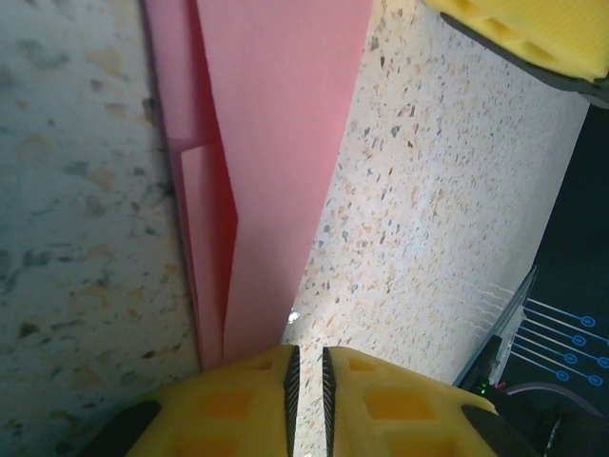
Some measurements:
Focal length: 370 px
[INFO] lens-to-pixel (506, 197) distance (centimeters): 24.8
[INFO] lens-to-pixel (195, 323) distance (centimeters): 7.0
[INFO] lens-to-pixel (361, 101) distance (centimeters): 8.7
